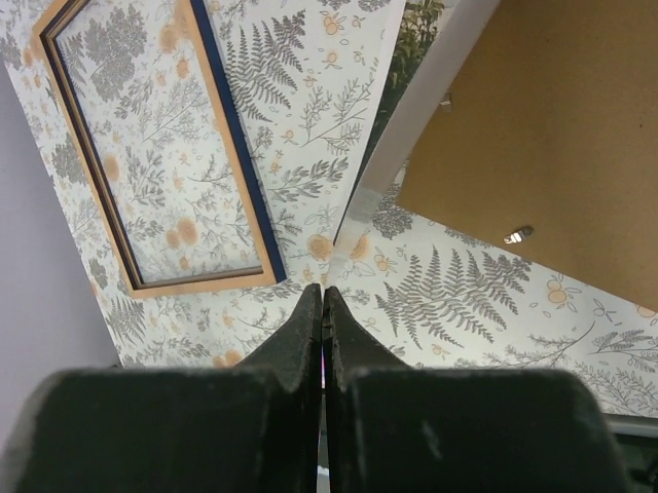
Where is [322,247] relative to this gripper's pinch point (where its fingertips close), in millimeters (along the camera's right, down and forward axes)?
(-3, -19, 291)

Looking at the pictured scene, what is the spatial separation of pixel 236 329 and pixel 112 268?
11.94 inches

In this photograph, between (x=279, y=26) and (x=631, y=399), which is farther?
(x=279, y=26)

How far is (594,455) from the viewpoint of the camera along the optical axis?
0.098 feet

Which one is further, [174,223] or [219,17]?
[174,223]

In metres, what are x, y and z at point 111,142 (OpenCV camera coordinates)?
(-0.325, -0.159, 0.601)

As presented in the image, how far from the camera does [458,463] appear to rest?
0.098 feet

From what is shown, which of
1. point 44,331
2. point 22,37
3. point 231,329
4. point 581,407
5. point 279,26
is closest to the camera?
point 581,407

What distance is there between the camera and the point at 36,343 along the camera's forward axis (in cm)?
74.8

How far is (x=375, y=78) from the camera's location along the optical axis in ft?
1.162

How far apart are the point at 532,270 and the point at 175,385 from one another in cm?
34.7

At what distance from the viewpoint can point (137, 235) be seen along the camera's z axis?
2.089ft

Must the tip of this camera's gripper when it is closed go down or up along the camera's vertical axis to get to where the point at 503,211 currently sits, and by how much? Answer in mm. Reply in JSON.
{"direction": "up", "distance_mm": 48}

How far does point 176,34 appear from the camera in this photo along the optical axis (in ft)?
1.533

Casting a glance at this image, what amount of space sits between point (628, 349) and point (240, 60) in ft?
1.463

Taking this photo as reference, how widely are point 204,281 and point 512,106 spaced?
0.425 metres

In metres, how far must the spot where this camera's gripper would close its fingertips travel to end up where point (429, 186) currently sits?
0.235

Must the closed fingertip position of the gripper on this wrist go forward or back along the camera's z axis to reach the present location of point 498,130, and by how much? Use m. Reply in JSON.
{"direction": "forward", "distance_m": 0.162}

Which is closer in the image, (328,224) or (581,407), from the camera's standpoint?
(581,407)

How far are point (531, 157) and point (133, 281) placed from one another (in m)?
0.604

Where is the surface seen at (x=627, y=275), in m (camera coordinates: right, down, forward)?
(0.220, 0.020, 0.292)

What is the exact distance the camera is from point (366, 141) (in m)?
0.376

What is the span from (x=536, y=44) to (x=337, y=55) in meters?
0.165

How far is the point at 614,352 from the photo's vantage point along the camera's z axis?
31.2 centimetres

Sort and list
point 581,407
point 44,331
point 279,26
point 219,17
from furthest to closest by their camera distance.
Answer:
1. point 44,331
2. point 219,17
3. point 279,26
4. point 581,407

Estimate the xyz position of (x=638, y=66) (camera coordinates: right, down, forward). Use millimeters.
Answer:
(200, -117, 256)

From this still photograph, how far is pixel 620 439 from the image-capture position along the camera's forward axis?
0.324 meters
